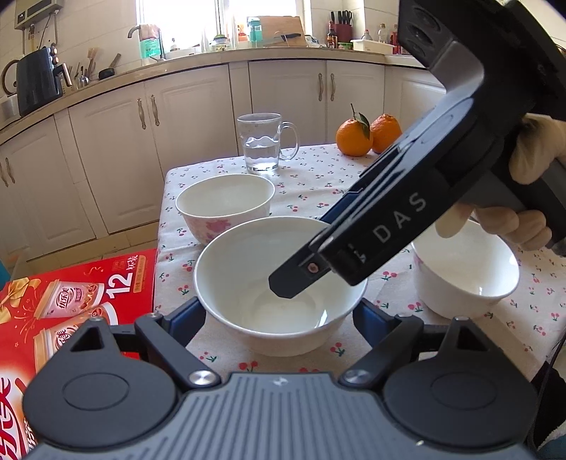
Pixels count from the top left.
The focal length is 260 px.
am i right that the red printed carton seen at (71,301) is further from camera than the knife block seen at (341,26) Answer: No.
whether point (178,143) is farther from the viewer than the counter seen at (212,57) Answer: Yes.
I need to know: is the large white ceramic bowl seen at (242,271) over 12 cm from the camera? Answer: Yes.
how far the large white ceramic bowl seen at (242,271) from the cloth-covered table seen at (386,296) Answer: 13.2 cm.
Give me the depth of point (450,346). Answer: 6.5 cm.
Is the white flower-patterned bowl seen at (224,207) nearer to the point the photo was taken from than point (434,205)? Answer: No.
